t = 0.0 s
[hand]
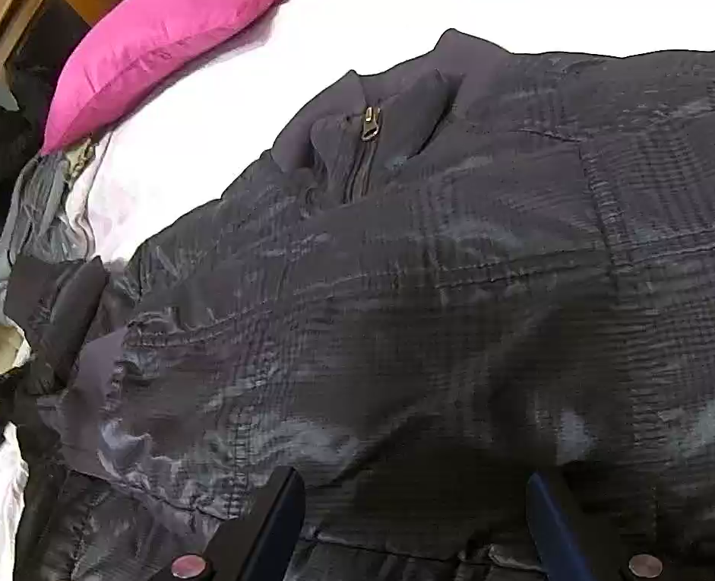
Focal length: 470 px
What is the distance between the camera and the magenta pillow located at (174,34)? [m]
0.373 metres
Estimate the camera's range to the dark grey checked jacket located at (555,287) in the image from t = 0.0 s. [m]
0.112 metres
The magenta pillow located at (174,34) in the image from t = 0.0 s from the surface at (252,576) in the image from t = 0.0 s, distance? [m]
0.452 metres
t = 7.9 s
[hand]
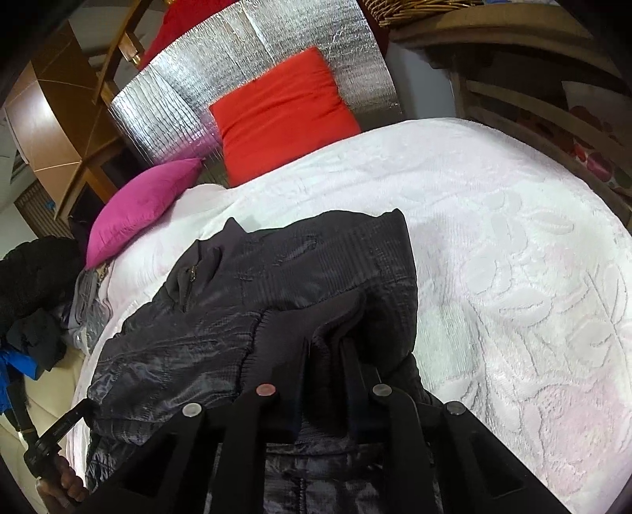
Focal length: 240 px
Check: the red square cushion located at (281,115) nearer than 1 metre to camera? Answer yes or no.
Yes
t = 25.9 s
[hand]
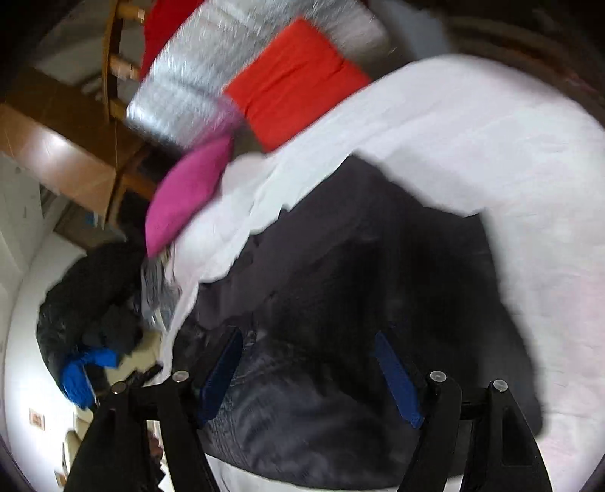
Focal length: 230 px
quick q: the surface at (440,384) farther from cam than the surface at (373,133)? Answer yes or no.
No
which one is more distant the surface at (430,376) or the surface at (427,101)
The surface at (427,101)
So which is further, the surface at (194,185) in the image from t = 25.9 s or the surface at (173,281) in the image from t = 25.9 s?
The surface at (173,281) in the image from t = 25.9 s
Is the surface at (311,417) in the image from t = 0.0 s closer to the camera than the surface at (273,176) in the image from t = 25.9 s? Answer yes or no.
Yes
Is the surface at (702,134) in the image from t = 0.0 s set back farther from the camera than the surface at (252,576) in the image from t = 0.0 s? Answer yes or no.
Yes
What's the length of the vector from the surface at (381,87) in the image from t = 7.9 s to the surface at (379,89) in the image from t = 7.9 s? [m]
0.013 metres
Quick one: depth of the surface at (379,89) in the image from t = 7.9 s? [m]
0.610 metres
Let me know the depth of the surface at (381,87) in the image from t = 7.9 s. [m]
0.603 metres
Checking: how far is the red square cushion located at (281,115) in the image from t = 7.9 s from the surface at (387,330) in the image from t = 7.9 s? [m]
0.594 metres
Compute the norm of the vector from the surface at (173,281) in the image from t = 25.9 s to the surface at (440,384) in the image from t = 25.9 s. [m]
0.830 metres
